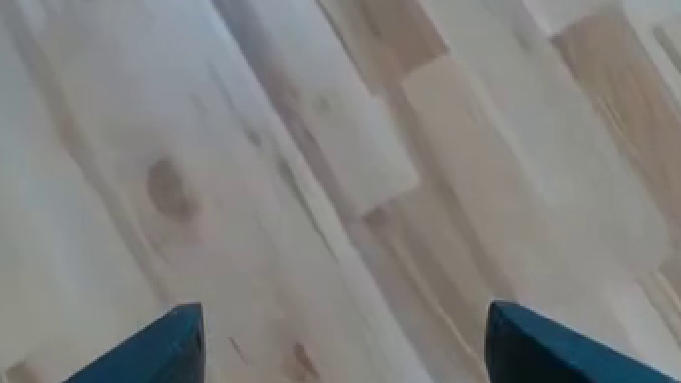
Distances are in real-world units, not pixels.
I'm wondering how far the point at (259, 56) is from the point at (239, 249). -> About 95 millimeters.
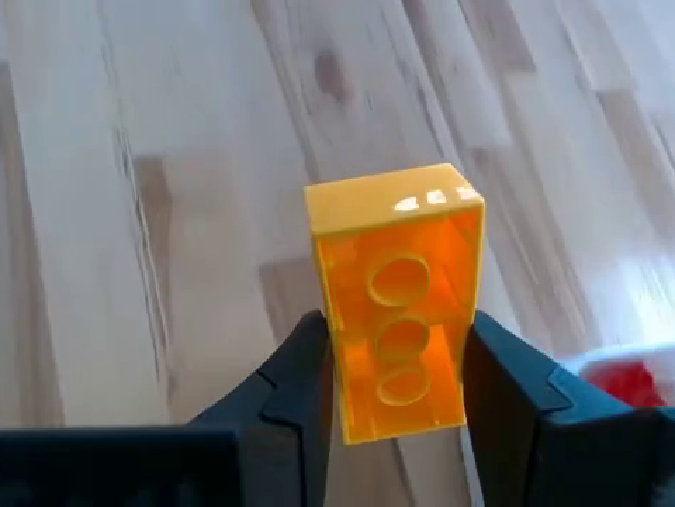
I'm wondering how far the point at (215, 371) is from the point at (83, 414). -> About 52 millimeters.
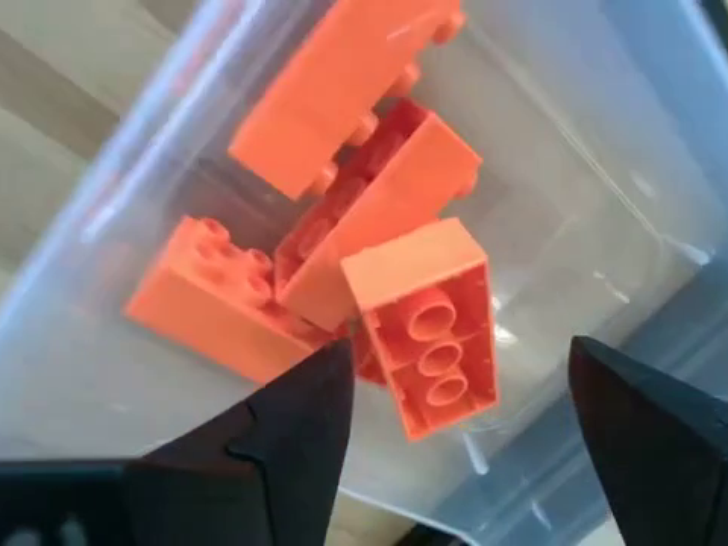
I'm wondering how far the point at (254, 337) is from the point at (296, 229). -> About 37 millimeters.
